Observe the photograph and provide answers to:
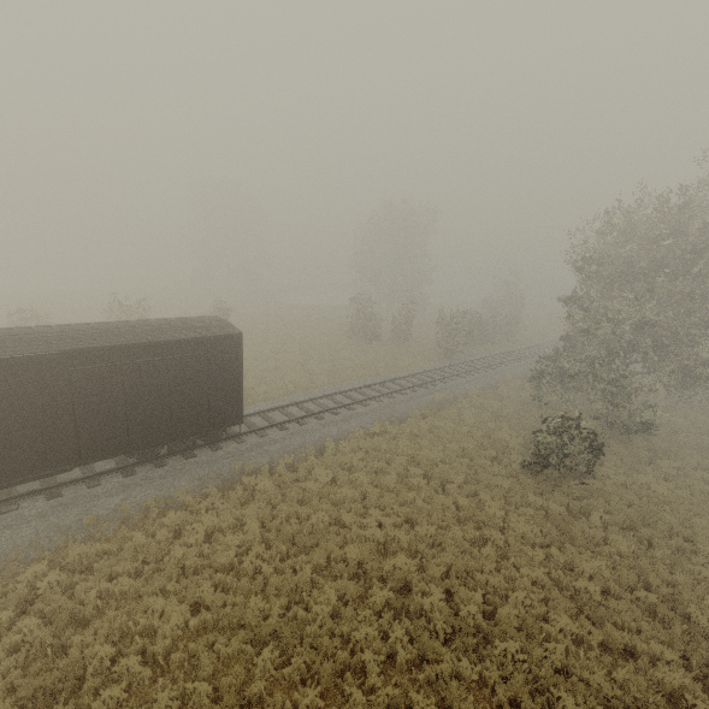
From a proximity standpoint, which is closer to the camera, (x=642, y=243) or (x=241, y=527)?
(x=241, y=527)

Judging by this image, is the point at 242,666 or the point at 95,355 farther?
the point at 95,355

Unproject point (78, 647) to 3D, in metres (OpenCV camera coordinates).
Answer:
(-5.94, 6.30, 8.17)

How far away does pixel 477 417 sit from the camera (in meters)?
21.3

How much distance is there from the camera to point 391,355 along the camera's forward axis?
32.3 m

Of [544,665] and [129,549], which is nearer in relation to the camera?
[544,665]

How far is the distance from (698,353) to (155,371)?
2272 cm

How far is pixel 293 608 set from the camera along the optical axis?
30.6 ft

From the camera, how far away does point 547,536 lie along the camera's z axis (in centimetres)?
1257

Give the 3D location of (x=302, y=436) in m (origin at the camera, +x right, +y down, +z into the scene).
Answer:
(-2.33, 3.67, 17.15)

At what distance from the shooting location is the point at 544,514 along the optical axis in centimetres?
1367

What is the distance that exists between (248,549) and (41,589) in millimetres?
4860

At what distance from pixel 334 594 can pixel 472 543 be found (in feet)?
16.7

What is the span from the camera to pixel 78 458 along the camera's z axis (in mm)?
11399

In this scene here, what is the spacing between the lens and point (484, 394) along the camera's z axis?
25.0 metres

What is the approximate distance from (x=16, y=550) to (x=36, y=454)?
2.46 m

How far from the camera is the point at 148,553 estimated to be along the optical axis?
34.1 ft

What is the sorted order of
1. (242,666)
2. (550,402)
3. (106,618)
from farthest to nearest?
(550,402), (106,618), (242,666)

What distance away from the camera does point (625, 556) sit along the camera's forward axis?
11.8 metres

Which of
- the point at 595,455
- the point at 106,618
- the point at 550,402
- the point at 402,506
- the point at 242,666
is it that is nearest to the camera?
the point at 242,666

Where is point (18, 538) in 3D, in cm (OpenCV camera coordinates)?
(-914, 502, 1031)

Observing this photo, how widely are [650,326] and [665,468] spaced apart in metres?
6.46
